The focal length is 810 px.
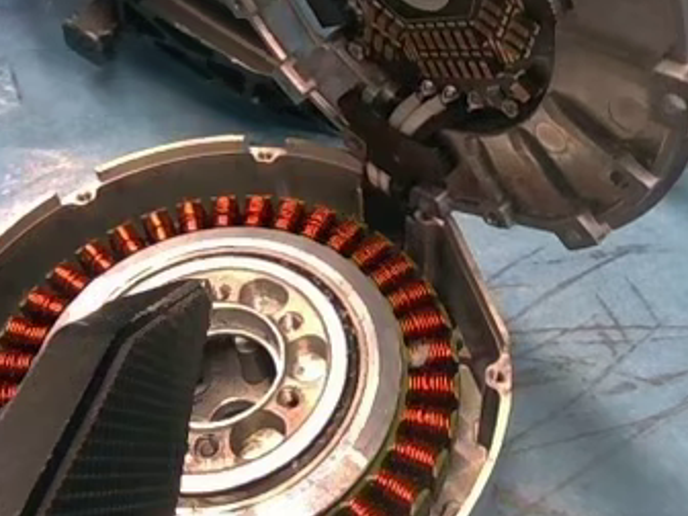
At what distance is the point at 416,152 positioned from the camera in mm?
134

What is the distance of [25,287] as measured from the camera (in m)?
0.150

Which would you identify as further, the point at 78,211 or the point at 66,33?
the point at 66,33

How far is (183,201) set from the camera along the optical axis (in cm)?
16.1

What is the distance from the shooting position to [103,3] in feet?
0.698

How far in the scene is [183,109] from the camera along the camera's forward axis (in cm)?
21.3

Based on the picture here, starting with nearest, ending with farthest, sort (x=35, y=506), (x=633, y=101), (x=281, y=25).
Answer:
(x=35, y=506) → (x=633, y=101) → (x=281, y=25)

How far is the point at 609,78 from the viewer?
93mm

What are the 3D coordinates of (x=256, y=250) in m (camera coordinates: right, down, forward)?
(-0.015, -0.001, 0.148)

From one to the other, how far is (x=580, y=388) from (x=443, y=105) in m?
0.068

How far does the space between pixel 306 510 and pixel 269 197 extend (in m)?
0.063

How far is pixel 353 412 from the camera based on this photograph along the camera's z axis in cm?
12.8

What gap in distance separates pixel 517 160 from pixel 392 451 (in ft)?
0.159

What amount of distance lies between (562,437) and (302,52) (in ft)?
0.286

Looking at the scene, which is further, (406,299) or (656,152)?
(406,299)

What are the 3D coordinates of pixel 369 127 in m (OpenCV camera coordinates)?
(0.005, -0.023, 0.141)

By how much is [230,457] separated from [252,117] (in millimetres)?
109

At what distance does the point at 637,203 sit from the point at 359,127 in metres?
0.056

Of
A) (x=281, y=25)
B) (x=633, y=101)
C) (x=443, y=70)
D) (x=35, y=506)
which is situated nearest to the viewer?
(x=35, y=506)

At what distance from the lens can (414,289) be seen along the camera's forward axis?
0.143 meters

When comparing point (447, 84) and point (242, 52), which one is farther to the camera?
point (242, 52)

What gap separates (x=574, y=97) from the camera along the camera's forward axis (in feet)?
0.328

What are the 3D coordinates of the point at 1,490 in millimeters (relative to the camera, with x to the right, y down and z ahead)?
(-26, 18, 64)
